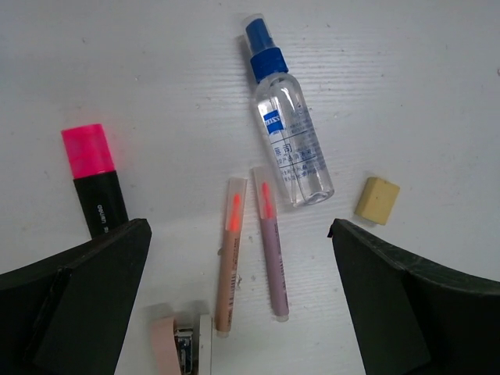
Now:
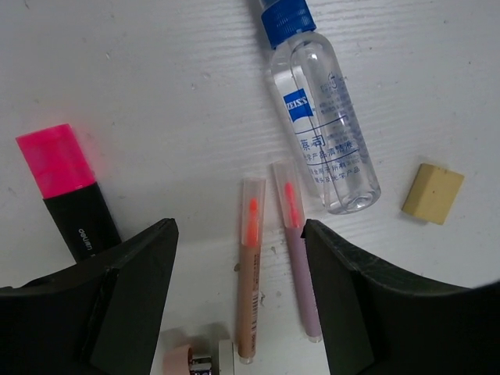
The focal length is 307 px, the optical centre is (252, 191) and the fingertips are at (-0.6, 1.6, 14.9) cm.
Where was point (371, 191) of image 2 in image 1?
[327, 191]
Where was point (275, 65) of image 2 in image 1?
[258, 95]
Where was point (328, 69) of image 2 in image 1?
[296, 100]
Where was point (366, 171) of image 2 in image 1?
[323, 176]
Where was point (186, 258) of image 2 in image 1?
[177, 241]
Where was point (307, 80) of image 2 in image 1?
[281, 105]
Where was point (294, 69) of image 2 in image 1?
[271, 98]
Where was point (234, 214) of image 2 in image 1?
[221, 206]
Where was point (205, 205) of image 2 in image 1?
[198, 197]
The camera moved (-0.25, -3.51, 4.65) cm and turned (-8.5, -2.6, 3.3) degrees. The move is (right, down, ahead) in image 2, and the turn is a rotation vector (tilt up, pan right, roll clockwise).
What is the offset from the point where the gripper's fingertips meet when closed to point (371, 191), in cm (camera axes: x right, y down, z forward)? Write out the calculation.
Match in image 1: (327, 191)
Lens distortion: small
With the camera's turn undone = (327, 191) rotated by (8.5, 2.6, -3.3) degrees = (342, 140)
Disparity in y = 140 - 191 = -51 px
Pixels from centre = 140 - 191 = -51 px
Depth = (focal length × move down - pixels from centre × move ahead) / disparity = (307 × (-3.51) - (-51) × 4.65) / (-51) = (-1077.57 - (-237.15)) / (-51) = -840.42 / (-51) = 16.5 cm
Right of the camera = (x - centre x) × depth / focal length = (371 - 252) × 16.5 / 307 = 6.4 cm
Down from the camera = (y - centre y) × depth / focal length = (191 - 191) × 16.5 / 307 = 0.0 cm
Offset = (right, down, depth) - fingertips = (6.4, 0.0, 16.5) - (-0.6, 1.6, 14.9) = (7.0, -1.6, 1.6) cm
Would the fingertips close on that exact spot? no
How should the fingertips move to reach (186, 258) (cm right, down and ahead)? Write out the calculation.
Match in image 1: (177, 241)
Lens distortion: small
With the camera's turn undone = (177, 241) rotated by (8.5, 2.6, -3.3) degrees = (194, 199)
Disparity in y = 199 - 258 = -59 px
Pixels from centre = 199 - 191 = 8 px
Depth = (focal length × move down - pixels from centre × move ahead) / disparity = (307 × (-3.51) - 8 × 4.65) / (-59) = (-1077.57 - 37.2) / (-59) = -1114.77 / (-59) = 18.9 cm
Right of the camera = (x - centre x) × depth / focal length = (186 - 252) × 18.9 / 307 = -4.1 cm
Down from the camera = (y - centre y) × depth / focal length = (258 - 191) × 18.9 / 307 = 4.1 cm
Offset = (right, down, depth) - fingertips = (-4.1, 4.1, 18.9) - (-0.6, 1.6, 14.9) = (-3.5, 2.5, 4.0) cm
Would the fingertips close on that exact spot? no
